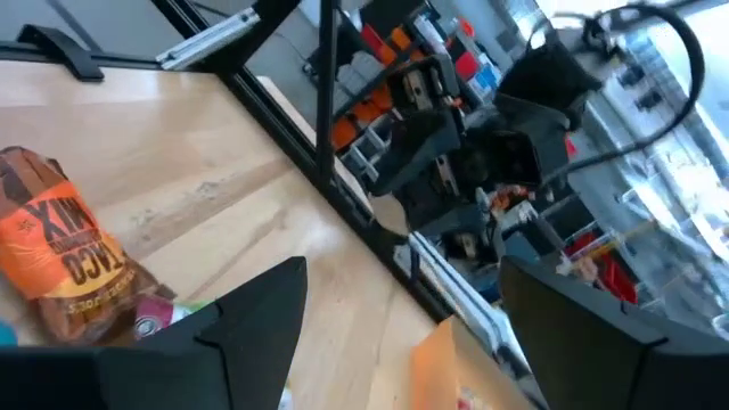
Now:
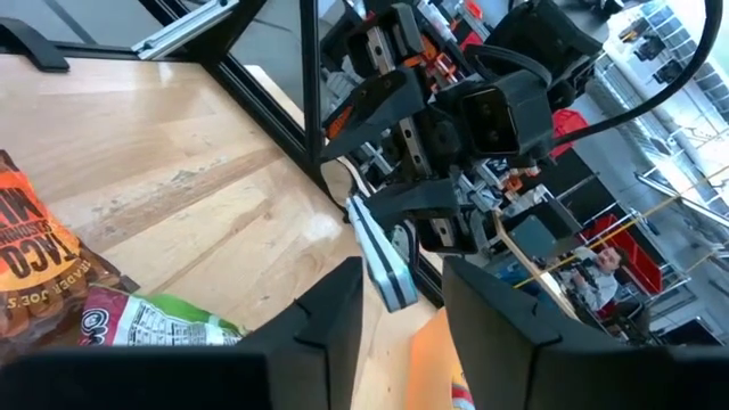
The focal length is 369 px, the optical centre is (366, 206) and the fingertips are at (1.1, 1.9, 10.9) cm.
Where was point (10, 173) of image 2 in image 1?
[65, 183]
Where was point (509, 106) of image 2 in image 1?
[534, 146]
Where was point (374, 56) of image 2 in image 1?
[412, 94]
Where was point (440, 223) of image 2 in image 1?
[466, 236]
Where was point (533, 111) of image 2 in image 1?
[553, 150]
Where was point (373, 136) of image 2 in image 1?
[417, 169]
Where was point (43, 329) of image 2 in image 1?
[98, 334]
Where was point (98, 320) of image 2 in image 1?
[151, 327]
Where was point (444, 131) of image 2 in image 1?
[475, 162]
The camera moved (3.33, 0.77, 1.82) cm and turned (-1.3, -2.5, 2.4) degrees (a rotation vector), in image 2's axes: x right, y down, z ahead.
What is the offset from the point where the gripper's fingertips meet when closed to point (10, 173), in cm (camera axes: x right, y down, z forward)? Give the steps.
Same point in image 1: (65, 183)
Lens distortion: small
Without the rotation = (65, 183) rotated by (1.3, 2.5, -2.4) degrees = (90, 187)
Parallax in x = 90 - 10 = 80 px
Pixels from centre = 90 - 366 = -276 px
Depth = (focal length * move right - pixels from centre * move ahead) / parallax = (369 * 3.33 - (-276) * 1.82) / 80 = (1228.77 - (-502.32)) / 80 = 1731.09 / 80 = 21.6 cm
Right of the camera ≈ -21.1 cm
Down from the camera ≈ -1.9 cm
From the fingertips = (right, down, depth) - fingertips = (-21.1, -1.9, 21.6) - (1.1, 1.9, 10.9) = (-22.2, -3.8, 10.7) cm
Between the fingers? no
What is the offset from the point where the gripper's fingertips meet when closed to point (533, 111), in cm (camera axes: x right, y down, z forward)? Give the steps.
Same point in image 1: (553, 150)
Lens distortion: small
Without the rotation = (553, 150) rotated by (1.3, 2.5, -2.4) degrees = (572, 132)
Parallax in x = 572 - 533 = 39 px
Pixels from centre = 572 - 366 = 206 px
Depth = (focal length * move right - pixels from centre * move ahead) / parallax = (369 * 3.33 - 206 * 1.82) / 39 = (1228.77 - 374.92) / 39 = 853.85 / 39 = 21.9 cm
Right of the camera = (x - centre x) * depth / focal length = (533 - 366) * 21.9 / 369 = 9.9 cm
Down from the camera = (y - centre y) * depth / focal length = (111 - 206) * 21.9 / 369 = -5.6 cm
From the fingertips = (right, down, depth) - fingertips = (9.9, -5.6, 21.9) - (1.1, 1.9, 10.9) = (8.8, -7.5, 11.0) cm
Between the fingers? no
